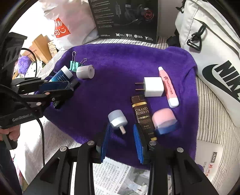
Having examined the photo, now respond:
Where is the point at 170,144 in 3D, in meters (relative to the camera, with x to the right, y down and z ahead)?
(0.071, 0.062, 0.112)

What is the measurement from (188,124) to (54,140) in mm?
244

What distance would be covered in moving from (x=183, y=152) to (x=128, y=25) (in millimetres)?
312

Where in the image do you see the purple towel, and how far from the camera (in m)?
(120, 63), 0.197 m

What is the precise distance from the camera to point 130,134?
12.9 centimetres

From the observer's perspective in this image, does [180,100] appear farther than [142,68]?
No

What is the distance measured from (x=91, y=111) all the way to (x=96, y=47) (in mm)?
166

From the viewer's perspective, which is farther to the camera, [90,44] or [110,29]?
[110,29]

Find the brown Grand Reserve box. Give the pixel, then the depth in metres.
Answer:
(143, 116), 0.128 metres

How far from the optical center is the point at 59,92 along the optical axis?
0.396 ft

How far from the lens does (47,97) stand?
9.7cm

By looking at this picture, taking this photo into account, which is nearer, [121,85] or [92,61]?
[121,85]

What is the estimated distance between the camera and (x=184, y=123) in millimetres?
113

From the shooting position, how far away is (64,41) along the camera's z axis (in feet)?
0.801

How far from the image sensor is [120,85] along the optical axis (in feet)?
0.557

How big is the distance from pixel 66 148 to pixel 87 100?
0.376 ft

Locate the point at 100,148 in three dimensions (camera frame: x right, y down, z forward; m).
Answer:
(-0.018, 0.039, 0.068)

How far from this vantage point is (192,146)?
0.263ft

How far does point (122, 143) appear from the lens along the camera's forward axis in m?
0.124
